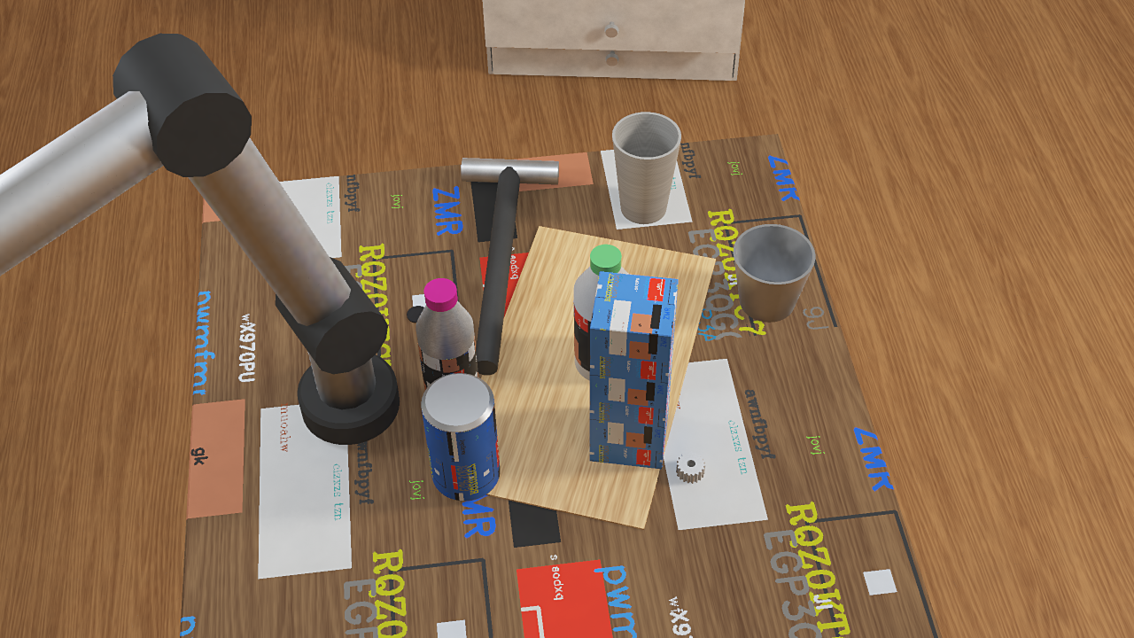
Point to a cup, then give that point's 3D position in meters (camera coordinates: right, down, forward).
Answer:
[642, 174], at (0.081, -0.155, 1.509)

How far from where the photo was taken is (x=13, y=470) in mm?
2364

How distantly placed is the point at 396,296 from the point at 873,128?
1623 mm

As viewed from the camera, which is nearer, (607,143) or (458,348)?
(458,348)

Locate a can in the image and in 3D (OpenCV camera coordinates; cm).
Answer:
(462, 436), at (-9.4, 10.5, 126.0)

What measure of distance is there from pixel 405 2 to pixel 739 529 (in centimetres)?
211.0

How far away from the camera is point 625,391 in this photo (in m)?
1.279

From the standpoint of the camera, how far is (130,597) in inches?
86.98

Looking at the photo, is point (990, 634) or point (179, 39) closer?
point (179, 39)

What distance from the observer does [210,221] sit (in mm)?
1590

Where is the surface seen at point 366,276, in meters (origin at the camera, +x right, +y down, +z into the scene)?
(-0.218, -0.047, 1.536)

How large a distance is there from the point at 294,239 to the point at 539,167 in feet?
1.563

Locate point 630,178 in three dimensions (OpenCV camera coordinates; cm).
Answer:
(6.8, -15.1, 152.2)

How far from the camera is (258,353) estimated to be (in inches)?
57.82

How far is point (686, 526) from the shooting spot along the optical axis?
4.360 ft

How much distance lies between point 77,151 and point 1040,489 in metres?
1.777

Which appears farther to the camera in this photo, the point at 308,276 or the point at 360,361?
the point at 360,361

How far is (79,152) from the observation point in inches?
39.39

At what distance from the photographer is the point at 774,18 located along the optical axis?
3107mm
